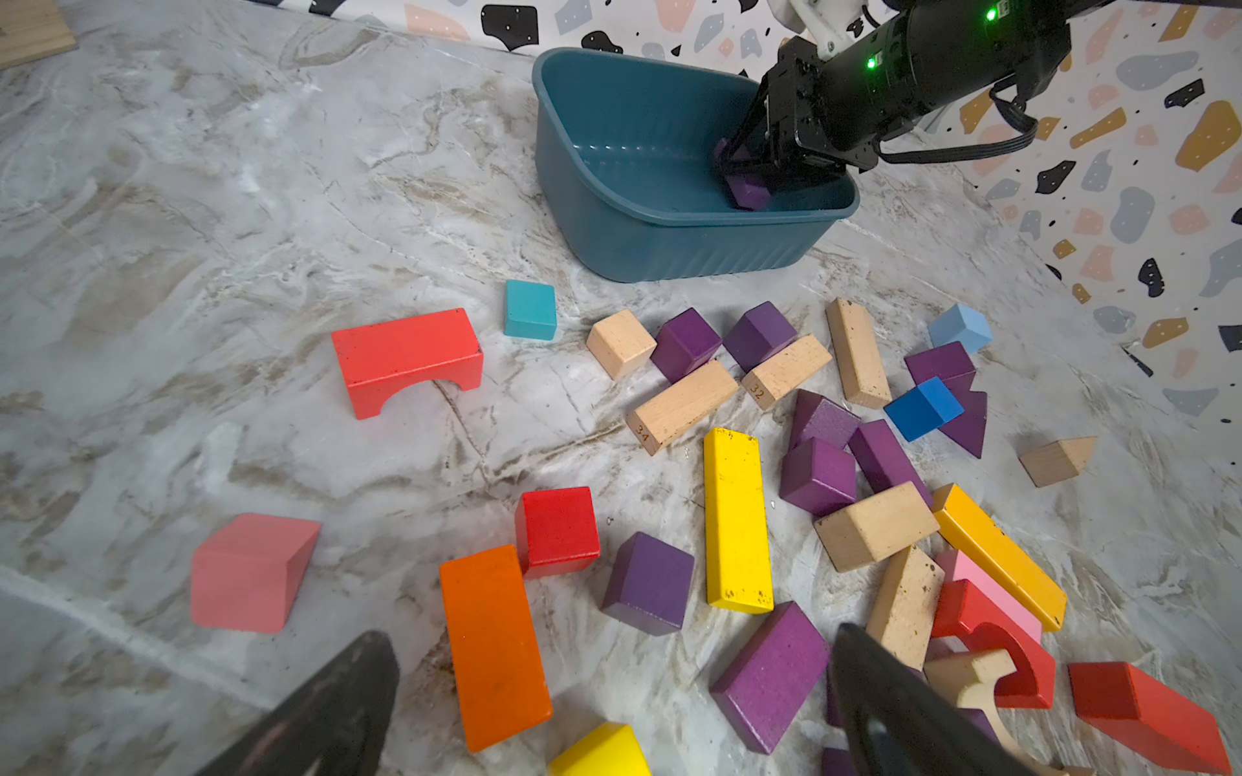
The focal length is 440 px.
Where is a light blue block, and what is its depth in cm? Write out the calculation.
Pixel: (528, 297)
Edge pixels: (530, 338), (532, 283)
Span in pixels = sqrt((532 - 530)^2 + (338 - 283)^2) = 55 px
Real span ≈ 3.1 cm
Depth = focal length * real span / span in pixels = 440 * 3.1 / 55 = 24.8 cm
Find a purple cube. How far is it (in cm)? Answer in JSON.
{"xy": [653, 570], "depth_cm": 19.1}
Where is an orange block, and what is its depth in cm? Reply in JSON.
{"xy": [498, 664], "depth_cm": 15.2}
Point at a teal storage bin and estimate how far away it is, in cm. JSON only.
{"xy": [636, 119], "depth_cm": 35.9}
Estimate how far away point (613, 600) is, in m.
0.187
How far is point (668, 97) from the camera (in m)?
0.358
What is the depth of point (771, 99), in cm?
29.8
